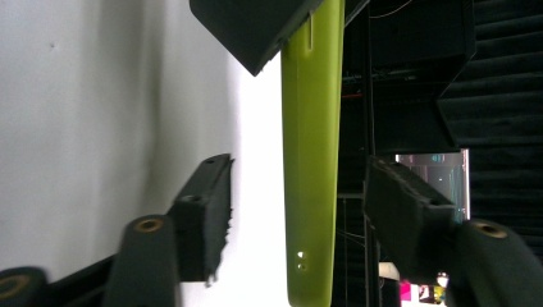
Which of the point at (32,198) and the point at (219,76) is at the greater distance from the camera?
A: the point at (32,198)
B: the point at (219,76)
B
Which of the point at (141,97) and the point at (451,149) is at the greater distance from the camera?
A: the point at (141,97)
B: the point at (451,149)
B
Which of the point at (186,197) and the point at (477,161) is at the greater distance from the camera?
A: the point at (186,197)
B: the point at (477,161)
B
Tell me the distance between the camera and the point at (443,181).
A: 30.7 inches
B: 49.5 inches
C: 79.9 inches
B
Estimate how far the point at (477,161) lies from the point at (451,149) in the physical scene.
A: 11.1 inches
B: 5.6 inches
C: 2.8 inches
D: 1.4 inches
A
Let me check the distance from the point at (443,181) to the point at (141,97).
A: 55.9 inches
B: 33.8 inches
A
